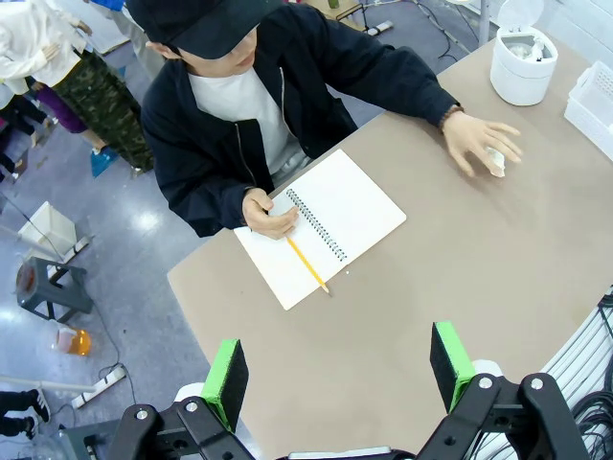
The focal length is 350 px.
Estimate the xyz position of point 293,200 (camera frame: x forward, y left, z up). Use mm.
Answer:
(691, 24, 67)

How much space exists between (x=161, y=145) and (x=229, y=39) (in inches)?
12.34

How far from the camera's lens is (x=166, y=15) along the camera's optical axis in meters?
0.334

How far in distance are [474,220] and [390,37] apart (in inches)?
76.29

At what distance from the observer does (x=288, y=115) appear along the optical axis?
70.2cm

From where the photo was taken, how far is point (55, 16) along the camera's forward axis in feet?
3.351

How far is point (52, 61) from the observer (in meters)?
1.126

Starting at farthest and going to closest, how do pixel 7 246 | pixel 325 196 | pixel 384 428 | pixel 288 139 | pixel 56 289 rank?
pixel 7 246 → pixel 56 289 → pixel 288 139 → pixel 325 196 → pixel 384 428

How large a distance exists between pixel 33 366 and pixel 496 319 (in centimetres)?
273.2

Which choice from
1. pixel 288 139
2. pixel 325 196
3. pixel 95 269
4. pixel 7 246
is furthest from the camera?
pixel 7 246

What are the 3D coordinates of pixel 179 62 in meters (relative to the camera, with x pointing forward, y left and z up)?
(0.549, 0.229, 0.311)

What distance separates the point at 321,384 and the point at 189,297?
0.318 meters

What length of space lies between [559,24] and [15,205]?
14.368 ft

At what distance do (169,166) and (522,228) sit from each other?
69.1 centimetres

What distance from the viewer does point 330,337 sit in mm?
579

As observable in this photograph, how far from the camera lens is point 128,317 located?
1722 mm

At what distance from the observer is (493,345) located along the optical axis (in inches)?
19.72

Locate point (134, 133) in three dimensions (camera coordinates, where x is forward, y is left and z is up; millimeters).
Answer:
(1751, 972, 570)

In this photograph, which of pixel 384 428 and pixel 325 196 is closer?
pixel 384 428

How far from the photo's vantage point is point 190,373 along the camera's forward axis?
1.530 m

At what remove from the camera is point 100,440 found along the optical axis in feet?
4.890

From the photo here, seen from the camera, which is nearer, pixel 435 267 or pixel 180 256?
pixel 435 267
